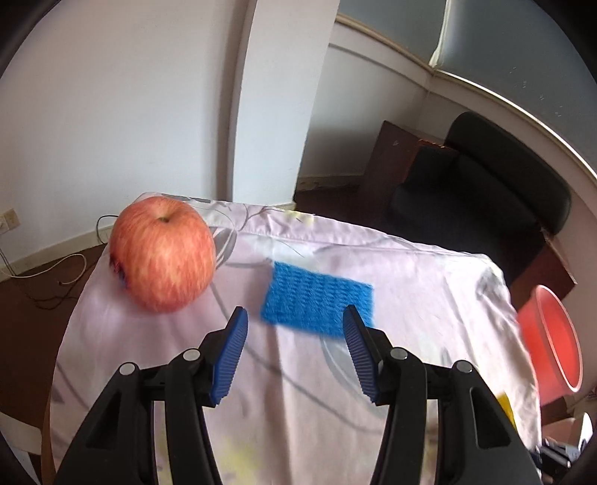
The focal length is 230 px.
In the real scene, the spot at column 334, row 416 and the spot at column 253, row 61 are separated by 78 cm, point to point.
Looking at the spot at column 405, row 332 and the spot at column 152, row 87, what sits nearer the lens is the spot at column 405, row 332.
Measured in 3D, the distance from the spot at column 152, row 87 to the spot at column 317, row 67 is 55 cm.
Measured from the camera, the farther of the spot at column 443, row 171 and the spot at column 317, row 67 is the spot at column 443, row 171.
